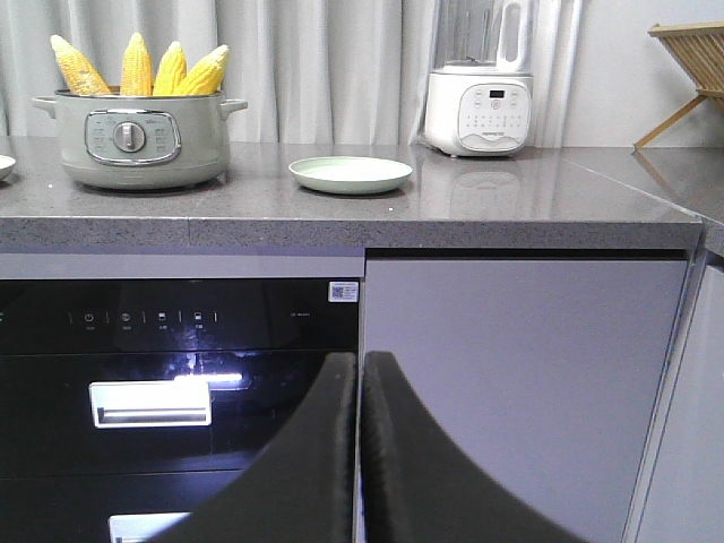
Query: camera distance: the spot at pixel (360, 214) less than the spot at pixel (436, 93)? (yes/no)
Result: yes
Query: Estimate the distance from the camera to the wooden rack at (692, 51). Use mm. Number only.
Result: 1152
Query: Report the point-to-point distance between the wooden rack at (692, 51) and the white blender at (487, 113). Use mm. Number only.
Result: 454
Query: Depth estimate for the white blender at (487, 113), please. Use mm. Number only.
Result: 1104
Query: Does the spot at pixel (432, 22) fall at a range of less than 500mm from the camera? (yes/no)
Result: no
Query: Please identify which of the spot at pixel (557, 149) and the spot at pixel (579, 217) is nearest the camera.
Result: spot at pixel (579, 217)
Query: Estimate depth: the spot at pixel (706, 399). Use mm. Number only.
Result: 762
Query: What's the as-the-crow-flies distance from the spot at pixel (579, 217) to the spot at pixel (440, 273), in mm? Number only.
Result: 201
